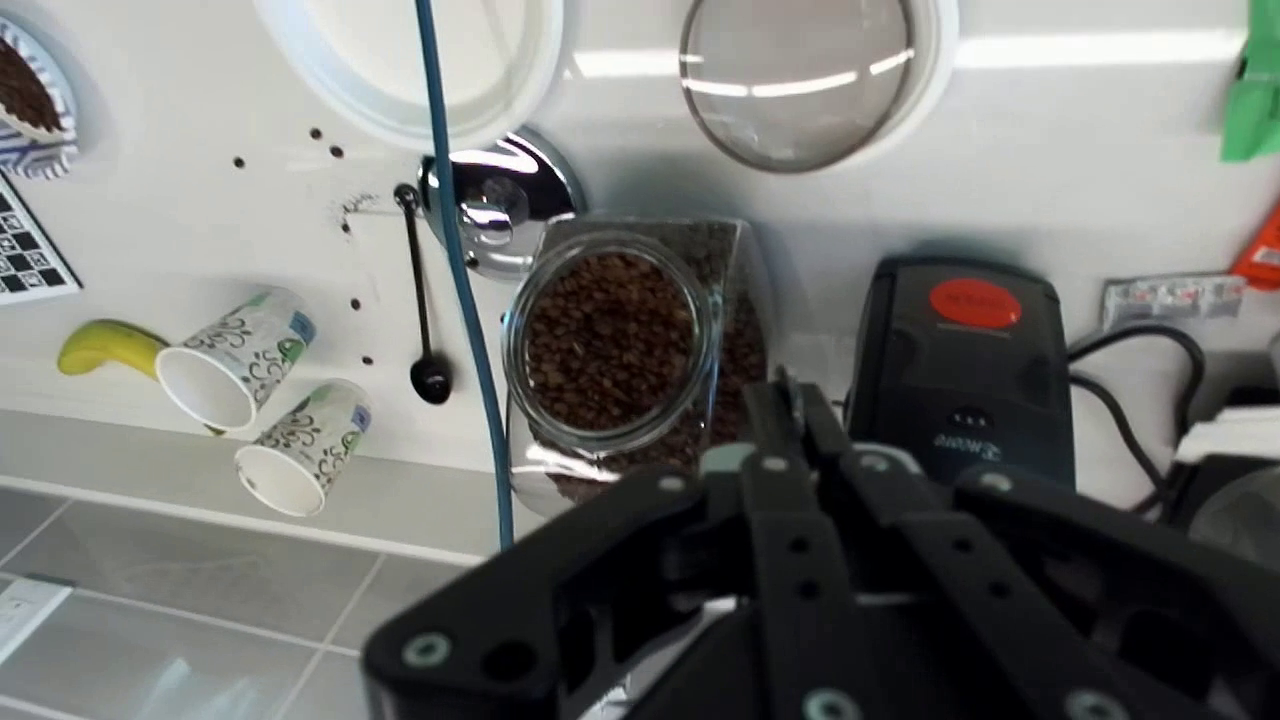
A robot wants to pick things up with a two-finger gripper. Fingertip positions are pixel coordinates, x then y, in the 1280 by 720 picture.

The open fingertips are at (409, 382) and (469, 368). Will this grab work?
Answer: Yes

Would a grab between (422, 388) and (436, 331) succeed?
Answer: No

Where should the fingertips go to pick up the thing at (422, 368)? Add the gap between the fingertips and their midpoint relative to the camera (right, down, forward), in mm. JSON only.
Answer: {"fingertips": [[397, 353], [476, 384]], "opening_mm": 79, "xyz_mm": [-194, 5, 679]}

